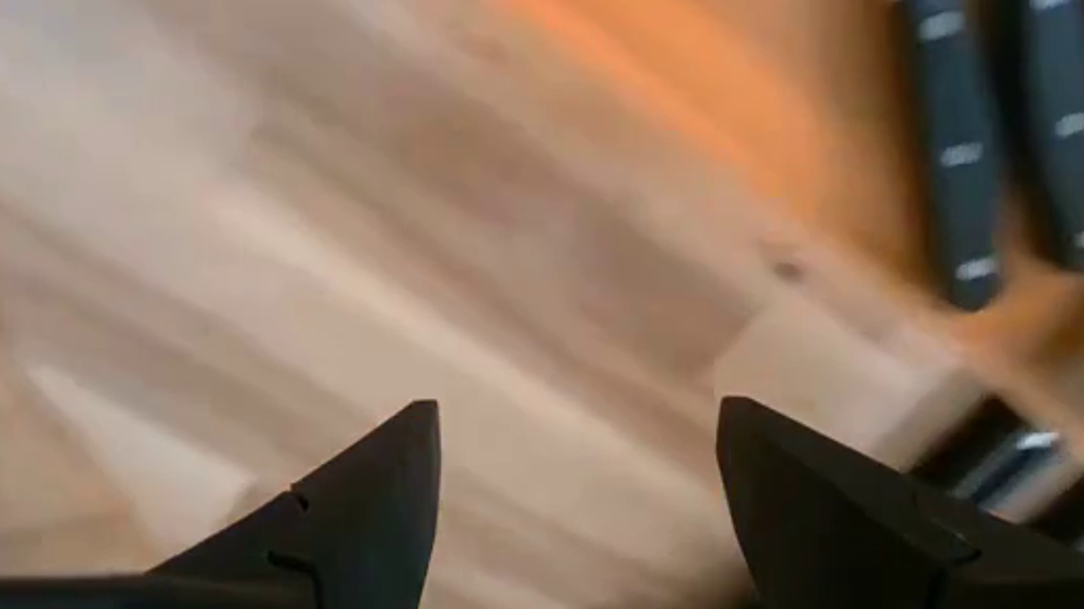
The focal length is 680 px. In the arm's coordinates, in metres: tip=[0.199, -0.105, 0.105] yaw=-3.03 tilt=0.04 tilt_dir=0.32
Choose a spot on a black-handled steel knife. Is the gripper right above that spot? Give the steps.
Black-handled steel knife: pixel (1051, 61)
Spot straight below the gripper: (575, 228)
Gap right in the image ≈ 0.124 m
Gap up in the image ≈ 0.053 m
Image right, in the arm's axes = (cos(yaw), sin(yaw)) = (cos(-3.03), sin(-3.03)) = (-0.994, -0.111)
Image up, in the arm's axes = (-sin(yaw), cos(yaw)) = (0.111, -0.994)
Move = gap right × image right + gap up × image up = 0.124 × (-0.994, -0.111) + 0.053 × (0.111, -0.994) = (-0.117, -0.066) m
Target = tip + move = (0.199, -0.105) + (-0.117, -0.066) = (0.082, -0.171) m
Distance to move = √((-0.117)² + (-0.066)²) = 0.134 m
Lined up (within 0.02 m)? 0.134 ≥ 0.02, so no
